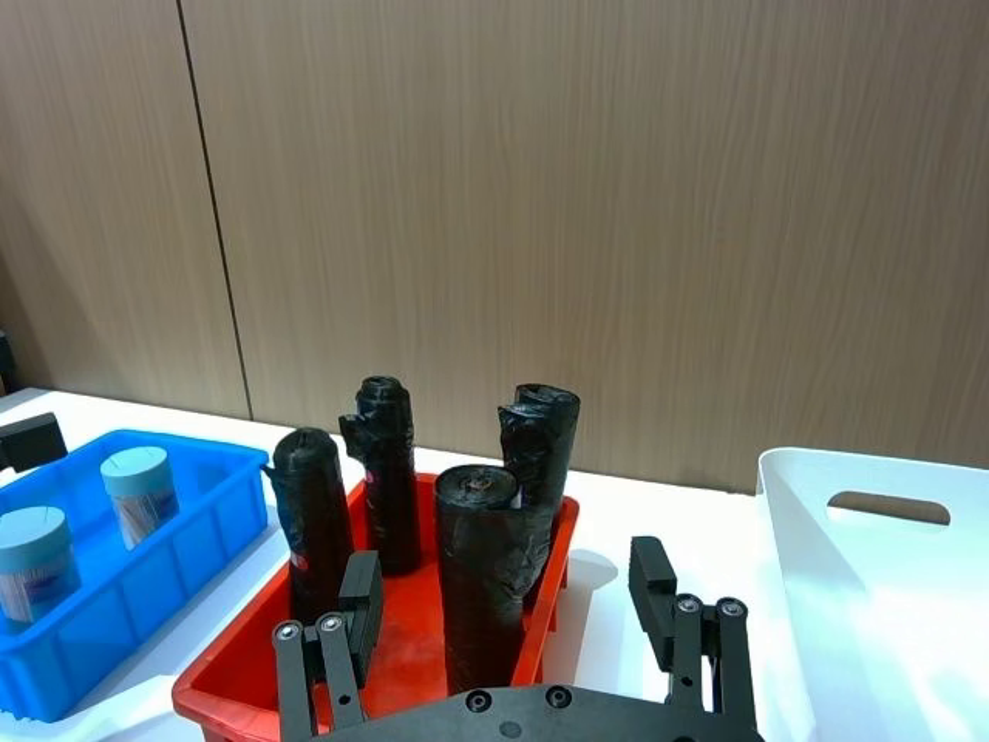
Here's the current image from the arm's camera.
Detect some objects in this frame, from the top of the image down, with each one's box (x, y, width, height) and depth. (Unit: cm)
black plastic bag roll: [338, 376, 82, 199], 44.2 cm
black plastic bag roll: [499, 383, 80, 129], 41.0 cm
black plastic bag roll: [264, 428, 90, 197], 34.4 cm
blue plastic bin: [0, 431, 267, 291], 35.8 cm
plastic jar with teal lid: [100, 447, 79, 102], 49.0 cm
white plastic bin: [759, 448, 230, 294], 43.9 cm
black plastic bag roll: [436, 465, 119, 229], 30.3 cm
red plastic bin: [173, 475, 405, 267], 33.8 cm
plastic jar with teal lid: [0, 505, 80, 120], 40.8 cm

